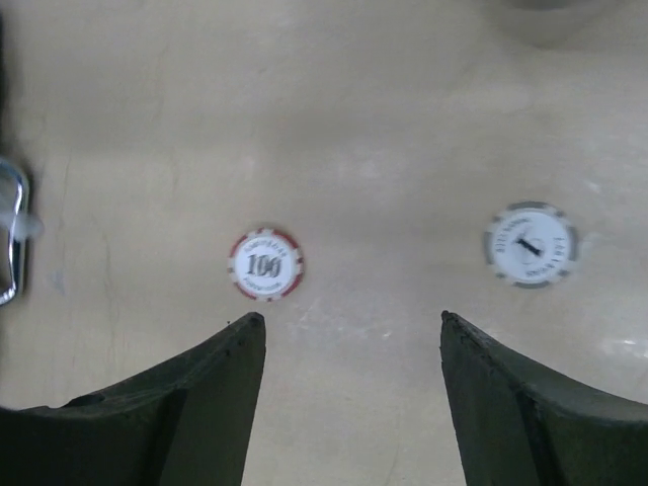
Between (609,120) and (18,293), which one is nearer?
(609,120)

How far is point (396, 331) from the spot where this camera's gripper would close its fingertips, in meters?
0.087

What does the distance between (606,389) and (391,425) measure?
11.0cm

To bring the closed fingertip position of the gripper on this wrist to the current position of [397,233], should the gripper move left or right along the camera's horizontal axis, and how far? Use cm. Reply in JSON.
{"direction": "right", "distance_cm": 2.8}

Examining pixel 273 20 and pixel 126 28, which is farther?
pixel 126 28

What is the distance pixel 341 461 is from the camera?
25.5cm

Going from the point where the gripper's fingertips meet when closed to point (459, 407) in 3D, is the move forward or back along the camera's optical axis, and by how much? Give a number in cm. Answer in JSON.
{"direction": "back", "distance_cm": 3.0}

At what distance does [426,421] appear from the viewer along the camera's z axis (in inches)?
9.02

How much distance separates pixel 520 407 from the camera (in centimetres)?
7.5

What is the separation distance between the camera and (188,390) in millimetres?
82

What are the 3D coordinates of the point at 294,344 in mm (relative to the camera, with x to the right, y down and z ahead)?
(-17, 59, 254)

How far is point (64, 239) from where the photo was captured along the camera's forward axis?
31.5 centimetres

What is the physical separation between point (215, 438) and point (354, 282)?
144 millimetres

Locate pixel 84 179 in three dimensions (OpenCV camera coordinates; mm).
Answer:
(-155, -41, 298)

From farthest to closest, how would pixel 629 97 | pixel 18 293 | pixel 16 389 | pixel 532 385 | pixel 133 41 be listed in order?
pixel 16 389, pixel 18 293, pixel 133 41, pixel 629 97, pixel 532 385

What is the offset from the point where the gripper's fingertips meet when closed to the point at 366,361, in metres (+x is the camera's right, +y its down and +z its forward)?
(0.014, 0.037, 0.090)

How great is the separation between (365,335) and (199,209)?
0.398ft

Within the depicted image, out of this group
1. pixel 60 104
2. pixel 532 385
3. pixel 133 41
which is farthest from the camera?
pixel 60 104

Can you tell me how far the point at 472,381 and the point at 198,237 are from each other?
0.658 ft

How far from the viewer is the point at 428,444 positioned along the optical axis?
0.758ft

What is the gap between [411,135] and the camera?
20.8cm

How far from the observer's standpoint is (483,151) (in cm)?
19.6

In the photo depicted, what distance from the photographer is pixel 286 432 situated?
0.268 metres

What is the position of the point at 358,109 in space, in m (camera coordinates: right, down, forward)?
(0.018, -0.065, 0.216)

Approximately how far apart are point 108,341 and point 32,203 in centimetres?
11.1

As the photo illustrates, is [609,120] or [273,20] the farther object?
[273,20]

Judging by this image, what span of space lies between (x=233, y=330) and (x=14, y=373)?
338 millimetres
